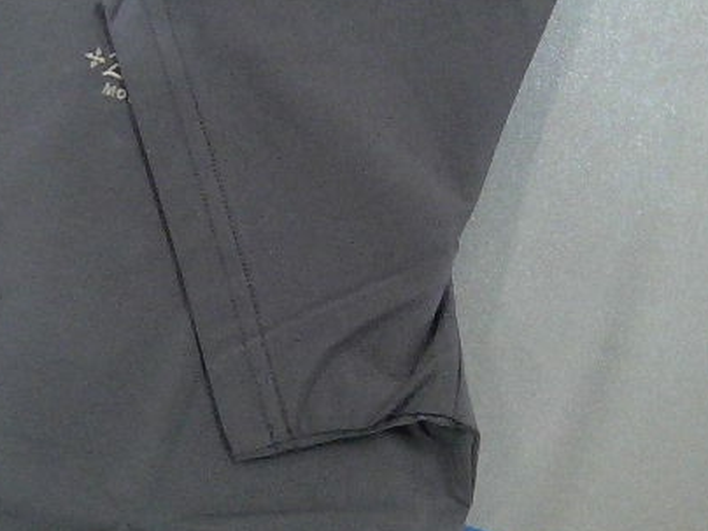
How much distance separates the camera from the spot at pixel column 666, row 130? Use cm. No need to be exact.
approx. 29 centimeters

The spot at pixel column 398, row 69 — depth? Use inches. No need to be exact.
approx. 11 inches

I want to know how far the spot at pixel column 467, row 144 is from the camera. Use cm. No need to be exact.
approx. 28 centimeters

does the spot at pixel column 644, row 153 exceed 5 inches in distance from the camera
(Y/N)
Y

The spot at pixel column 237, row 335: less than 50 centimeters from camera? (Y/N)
Y

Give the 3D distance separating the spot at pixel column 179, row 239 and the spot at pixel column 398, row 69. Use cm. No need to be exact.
approx. 10 centimeters

